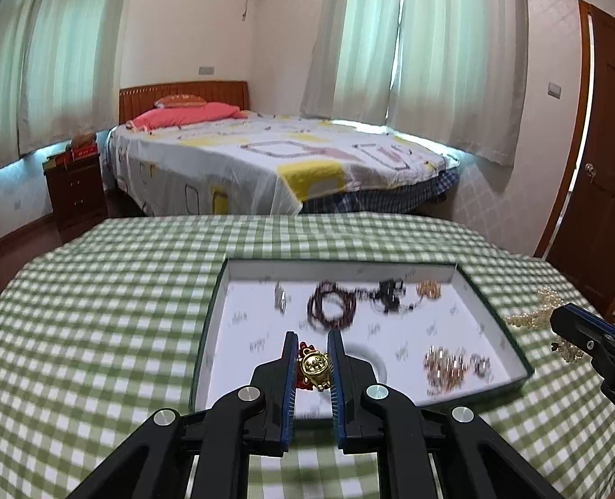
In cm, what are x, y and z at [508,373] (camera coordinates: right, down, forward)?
(23.2, 13.8, 23.3)

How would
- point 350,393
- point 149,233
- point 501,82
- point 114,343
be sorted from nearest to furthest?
1. point 350,393
2. point 114,343
3. point 149,233
4. point 501,82

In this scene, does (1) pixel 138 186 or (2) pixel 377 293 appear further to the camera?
(1) pixel 138 186

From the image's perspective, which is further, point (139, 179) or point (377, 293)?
point (139, 179)

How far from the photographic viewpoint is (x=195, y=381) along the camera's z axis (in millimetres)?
184

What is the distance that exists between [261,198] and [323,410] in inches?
20.21

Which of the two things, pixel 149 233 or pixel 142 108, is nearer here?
pixel 149 233

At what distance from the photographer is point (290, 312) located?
0.310 metres

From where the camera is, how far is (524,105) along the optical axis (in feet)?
3.639

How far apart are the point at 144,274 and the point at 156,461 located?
36.4 cm

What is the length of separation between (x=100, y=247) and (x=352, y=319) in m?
0.446

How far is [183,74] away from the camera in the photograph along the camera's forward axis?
2037 millimetres

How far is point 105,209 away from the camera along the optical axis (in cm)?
168.1

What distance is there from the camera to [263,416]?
0.066 meters

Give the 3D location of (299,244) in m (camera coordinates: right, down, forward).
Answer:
(-0.012, -0.008, 0.443)

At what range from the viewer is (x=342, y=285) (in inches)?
14.24

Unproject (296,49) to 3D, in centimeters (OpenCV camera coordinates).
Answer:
(-10.8, -182.2, 203.4)

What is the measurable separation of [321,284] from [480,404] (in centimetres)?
23.7

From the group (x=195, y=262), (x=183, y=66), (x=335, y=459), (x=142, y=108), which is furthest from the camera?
(x=183, y=66)

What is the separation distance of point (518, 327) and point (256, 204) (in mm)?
591

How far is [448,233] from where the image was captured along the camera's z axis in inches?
23.34

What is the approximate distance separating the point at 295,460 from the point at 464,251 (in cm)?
46.7

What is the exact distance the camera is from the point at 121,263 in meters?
0.364
